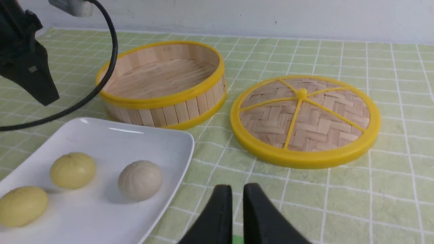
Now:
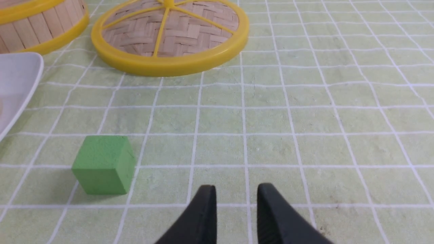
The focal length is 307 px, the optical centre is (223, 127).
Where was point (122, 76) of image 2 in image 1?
[254, 161]
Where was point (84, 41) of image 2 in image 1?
[223, 119]
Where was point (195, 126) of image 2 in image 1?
[321, 233]
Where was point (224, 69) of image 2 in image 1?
[351, 170]
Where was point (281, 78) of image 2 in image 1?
[414, 191]
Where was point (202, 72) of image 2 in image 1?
[329, 169]
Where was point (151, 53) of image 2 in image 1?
[282, 144]
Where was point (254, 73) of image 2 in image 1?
[383, 180]
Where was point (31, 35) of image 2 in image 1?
[185, 113]
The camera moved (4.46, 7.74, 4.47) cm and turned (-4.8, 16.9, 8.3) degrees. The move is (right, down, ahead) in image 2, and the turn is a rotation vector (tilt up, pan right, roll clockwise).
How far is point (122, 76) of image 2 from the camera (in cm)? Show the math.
Same point in image 1: (254, 161)
Lens distortion: small
Without the rotation = (254, 161) rotated by (4.8, -16.9, -8.3) degrees = (166, 137)
Shift in y = 137 - 76 = 61 px
Pixels from centre = 137 - 127 = 10 px
Depth = (focal length * move down - pixels from centre * move ahead) / shift = (307 * 7.74 - 10 * 4.47) / 61 = (2376.18 - 44.7) / 61 = 2331.48 / 61 = 38.2 cm
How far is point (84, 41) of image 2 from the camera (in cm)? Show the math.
Same point in image 1: (223, 119)
Lens distortion: small
Without the rotation = (223, 119) rotated by (4.8, -16.9, -8.3) degrees = (127, 99)
Shift in y = 99 - 41 = 58 px
Pixels from centre = 99 - 127 = -28 px
Depth = (focal length * move down - pixels from centre * move ahead) / shift = (307 * 7.74 - (-28) * 4.47) / 58 = (2376.18 - (-125.16)) / 58 = 2501.34 / 58 = 43.1 cm
